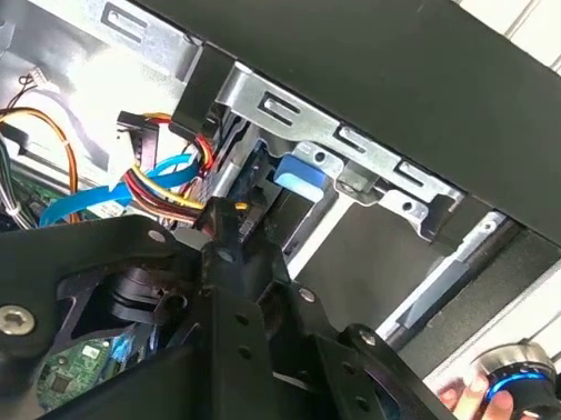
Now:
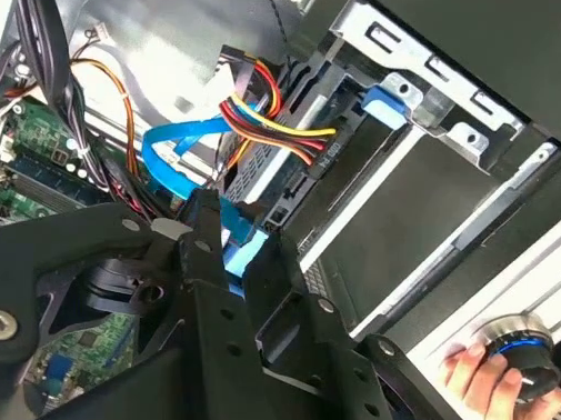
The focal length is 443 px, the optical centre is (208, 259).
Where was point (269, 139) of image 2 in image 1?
[172, 214]
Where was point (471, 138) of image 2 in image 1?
[407, 206]
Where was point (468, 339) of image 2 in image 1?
[463, 371]
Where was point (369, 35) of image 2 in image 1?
[262, 106]
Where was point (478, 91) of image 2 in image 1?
[402, 161]
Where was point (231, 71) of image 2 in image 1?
[131, 140]
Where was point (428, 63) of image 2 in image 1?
[337, 134]
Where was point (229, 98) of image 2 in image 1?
[131, 169]
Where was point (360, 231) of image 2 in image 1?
[324, 278]
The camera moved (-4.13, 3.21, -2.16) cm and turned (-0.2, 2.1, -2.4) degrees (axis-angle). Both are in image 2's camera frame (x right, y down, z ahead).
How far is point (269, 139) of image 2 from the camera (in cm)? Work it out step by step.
In image 1: (172, 214)
Lens distortion: small
Without the rotation = (172, 214) rotated by (0.2, -2.1, 2.4) degrees = (158, 210)
Parallax in x = 158 - 269 = -111 px
Pixels from centre = 158 - 208 = -50 px
Depth = (focal length * move right - pixels from centre * move ahead) / parallax = (443 * (-4.13) - (-50) * (-2.16)) / (-111) = (-1829.59 - 108) / (-111) = -1937.59 / (-111) = 17.5 cm
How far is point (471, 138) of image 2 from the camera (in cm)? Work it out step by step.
In image 1: (407, 206)
Lens distortion: small
Without the rotation = (407, 206) rotated by (0.2, -2.1, 2.4) degrees = (390, 213)
Parallax in x = 390 - 471 = -81 px
Pixels from centre = 390 - 208 = 182 px
Depth = (focal length * move right - pixels from centre * move ahead) / parallax = (443 * (-4.13) - 182 * (-2.16)) / (-81) = (-1829.59 - (-393.12)) / (-81) = -1436.47 / (-81) = 17.7 cm
